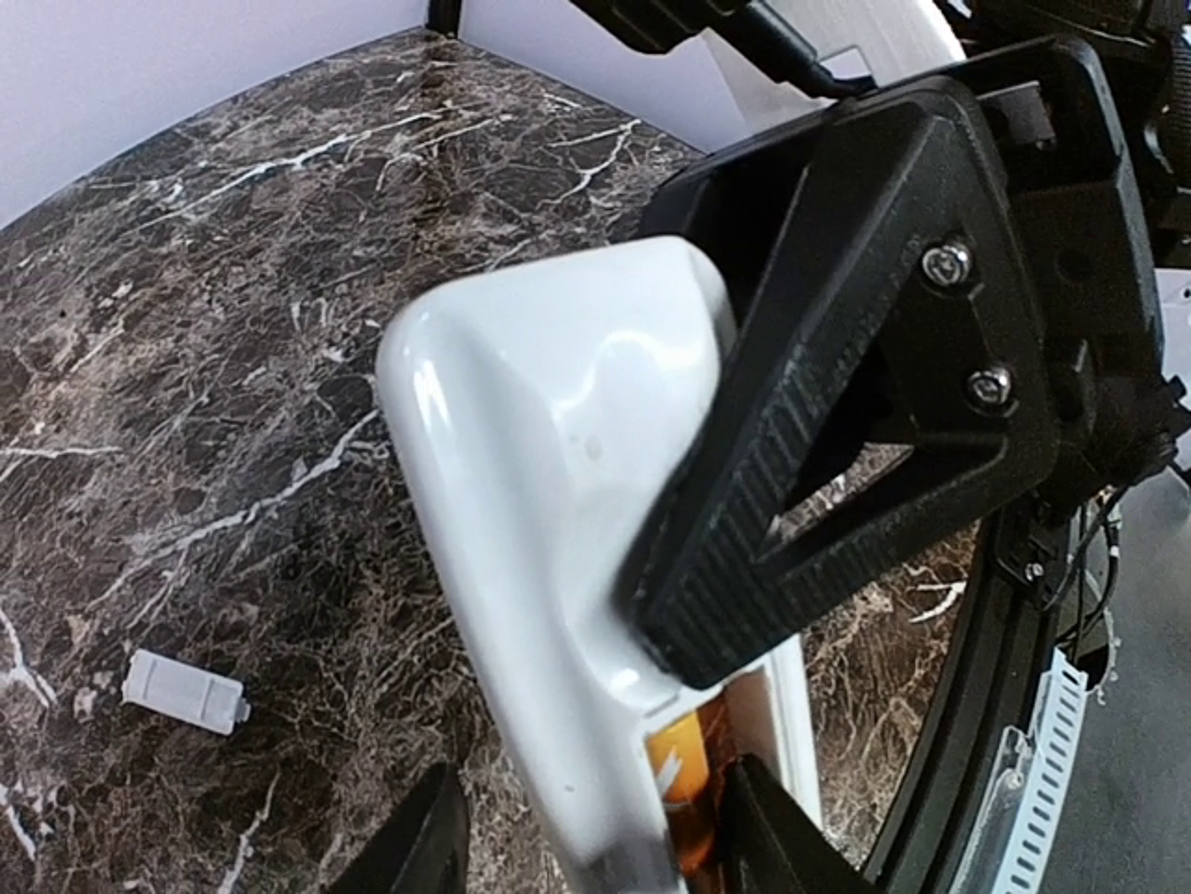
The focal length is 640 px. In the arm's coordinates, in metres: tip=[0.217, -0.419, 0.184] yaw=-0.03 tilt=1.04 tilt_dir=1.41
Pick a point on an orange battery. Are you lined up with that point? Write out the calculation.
Orange battery: at (678, 775)
Spot straight below the gripper: (595, 788)
Gap right in the picture ~ 0.009 m
Gap up in the picture ~ 0.000 m
Picture right, in the arm's axes = (cos(yaw), sin(yaw)) = (cos(-0.03), sin(-0.03)) = (1.000, -0.030)
Picture up, in the arm's axes = (-sin(yaw), cos(yaw)) = (0.030, 1.000)
Move = gap right * picture right + gap up * picture up = 0.009 * (1.000, -0.030) + 0.000 * (0.030, 1.000) = (0.009, 0.000) m
New position = tip + move = (0.217, -0.419) + (0.009, 0.000) = (0.226, -0.419) m
Length of the move = sqrt(0.009**2 + 0.000**2) = 0.009 m
Lined up (within 0.02 m)? 0.009 < 0.02, so yes
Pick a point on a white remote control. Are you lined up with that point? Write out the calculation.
White remote control: at (538, 483)
Spot straight below the gripper: (595, 788)
Gap right in the picture ~ -0.016 m
Gap up in the picture ~ 0.028 m
Picture right, in the arm's axes = (cos(yaw), sin(yaw)) = (cos(-0.03), sin(-0.03)) = (1.000, -0.030)
Picture up, in the arm's axes = (-sin(yaw), cos(yaw)) = (0.030, 1.000)
Move = gap right * picture right + gap up * picture up = -0.016 * (1.000, -0.030) + 0.028 * (0.030, 1.000) = (-0.015, 0.028) m
New position = tip + move = (0.217, -0.419) + (-0.015, 0.028) = (0.202, -0.391) m
Length of the move = sqrt((-0.015)**2 + 0.028**2) = 0.032 m
Lined up (within 0.02 m)? 0.032 >= 0.02, so no
